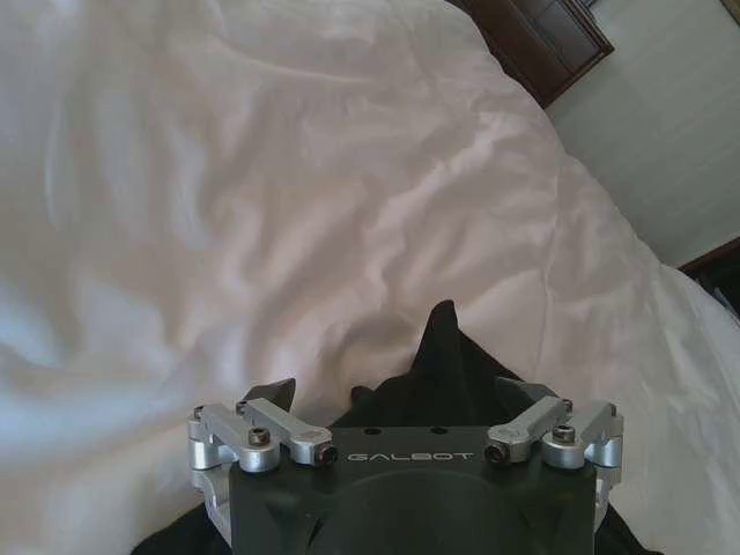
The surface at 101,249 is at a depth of 0.211m.
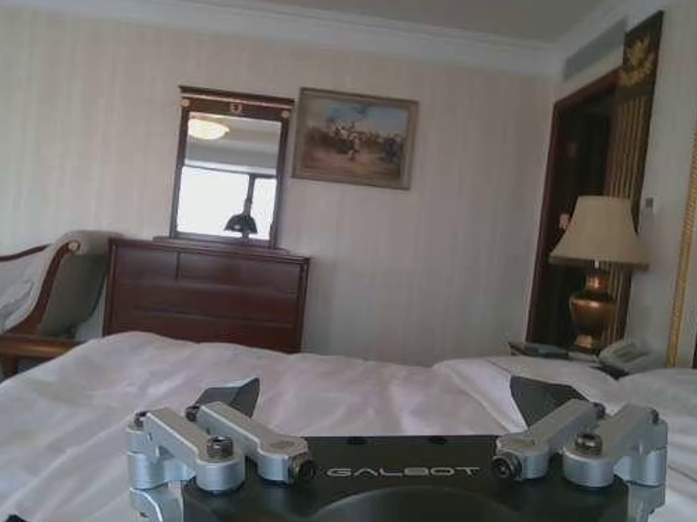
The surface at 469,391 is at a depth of 1.482m.
